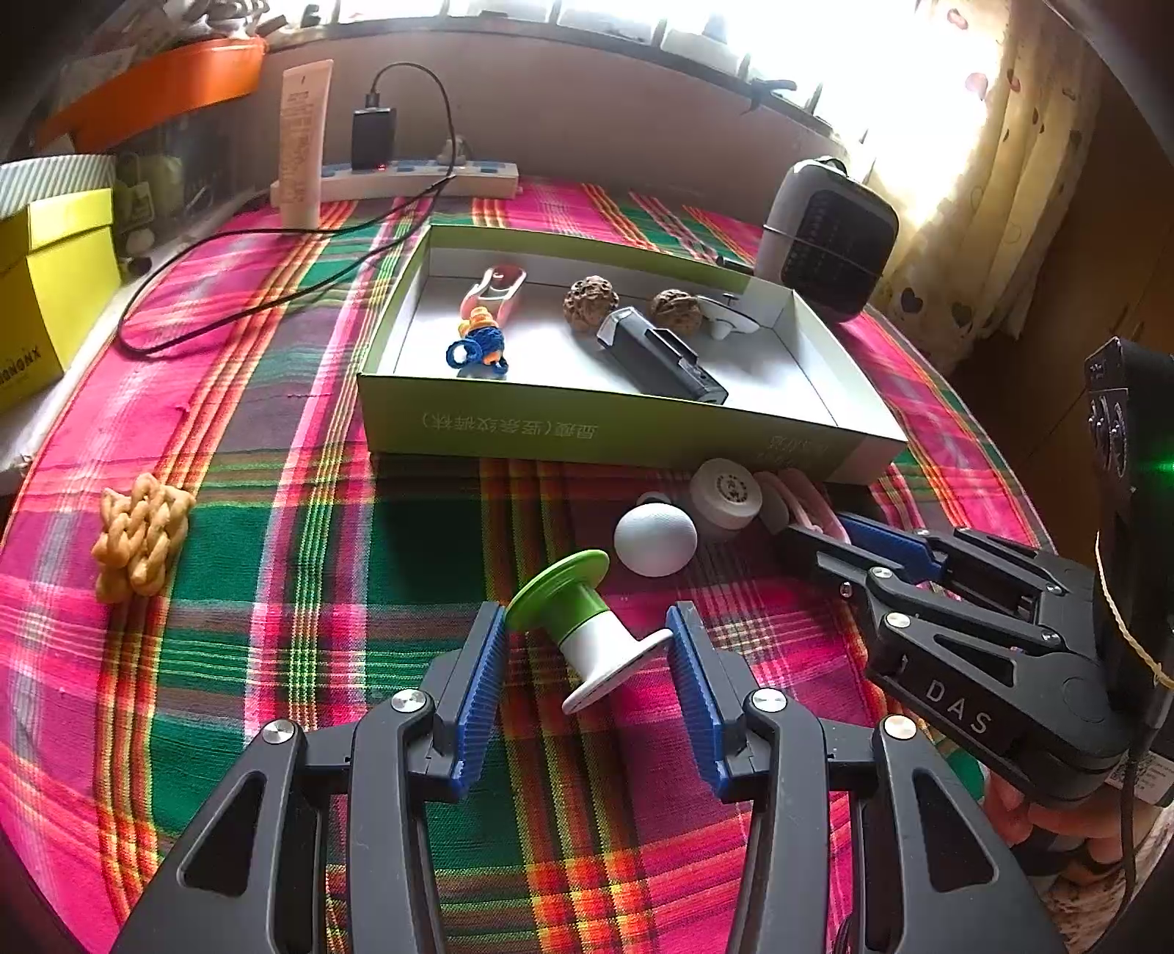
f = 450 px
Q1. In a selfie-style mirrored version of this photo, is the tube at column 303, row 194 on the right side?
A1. yes

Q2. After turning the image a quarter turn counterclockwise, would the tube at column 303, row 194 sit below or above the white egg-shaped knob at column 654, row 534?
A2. below

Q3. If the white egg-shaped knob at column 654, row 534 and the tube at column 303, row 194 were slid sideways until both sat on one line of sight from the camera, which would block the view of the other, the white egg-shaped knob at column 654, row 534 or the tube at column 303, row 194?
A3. the white egg-shaped knob

